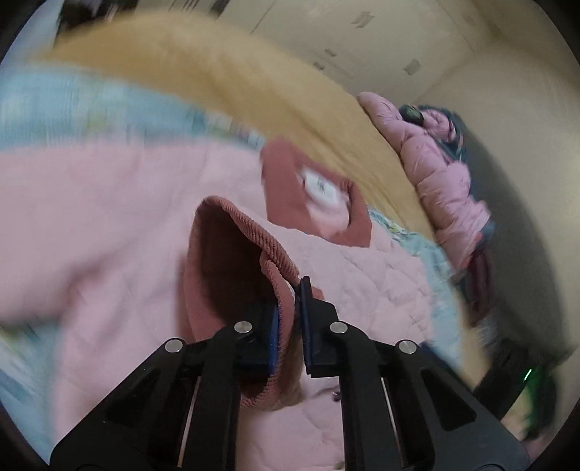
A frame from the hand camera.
(1) whether pixel (214, 355) is farther from the viewer than pixel (246, 414)
Solution: no
(2) Check whether pixel (236, 119) lies at a greater depth than pixel (458, 350).
Solution: no
(3) How far back from the lens is pixel (426, 112)? No need to be exact.
Solution: approximately 112 centimetres
(4) Determine whether pixel (247, 100) is located at a distance greater than 30 centimetres from the camera.
Solution: yes
(5) Based on this photo, what's the distance between pixel (458, 350) and pixel (214, 355)? No need to be exact.
Solution: approximately 77 centimetres
